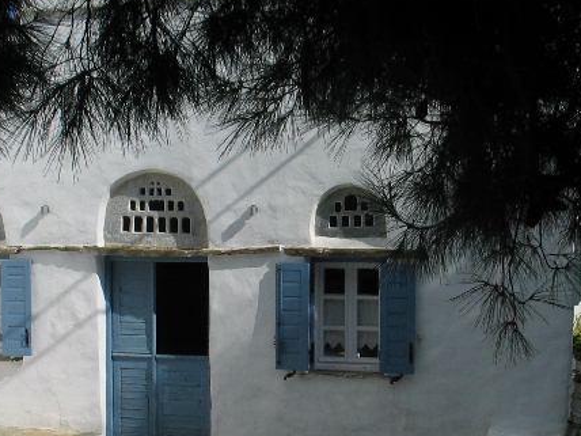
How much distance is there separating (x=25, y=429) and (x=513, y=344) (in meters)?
6.68

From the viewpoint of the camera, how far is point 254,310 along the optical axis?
871 cm

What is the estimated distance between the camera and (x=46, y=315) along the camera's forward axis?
9229 millimetres

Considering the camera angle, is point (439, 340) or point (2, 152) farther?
point (439, 340)

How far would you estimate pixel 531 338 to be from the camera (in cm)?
812

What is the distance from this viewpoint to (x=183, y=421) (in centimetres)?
919

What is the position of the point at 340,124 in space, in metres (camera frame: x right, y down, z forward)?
(0.19, -0.35, 3.55)

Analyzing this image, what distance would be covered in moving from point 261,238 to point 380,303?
1266 millimetres

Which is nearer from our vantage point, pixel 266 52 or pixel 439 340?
pixel 266 52

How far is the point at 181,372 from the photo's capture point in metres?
9.20

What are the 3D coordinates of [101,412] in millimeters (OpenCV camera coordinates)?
(-1876, 1922, 9086)

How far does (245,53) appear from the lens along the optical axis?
127 inches

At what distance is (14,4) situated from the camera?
9.90 feet

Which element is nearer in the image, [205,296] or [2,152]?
[2,152]

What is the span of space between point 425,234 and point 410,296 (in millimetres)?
4831

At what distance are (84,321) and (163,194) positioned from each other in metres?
1.48

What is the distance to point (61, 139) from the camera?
3100mm

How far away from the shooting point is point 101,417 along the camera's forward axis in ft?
29.8

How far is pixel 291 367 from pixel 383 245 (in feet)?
4.58

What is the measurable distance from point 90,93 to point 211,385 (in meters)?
6.07

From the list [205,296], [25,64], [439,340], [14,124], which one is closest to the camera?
[25,64]

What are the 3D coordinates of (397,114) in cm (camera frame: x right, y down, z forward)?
(39, -37, 343)

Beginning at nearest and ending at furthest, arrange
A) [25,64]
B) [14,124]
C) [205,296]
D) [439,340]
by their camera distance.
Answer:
[25,64] → [14,124] → [439,340] → [205,296]
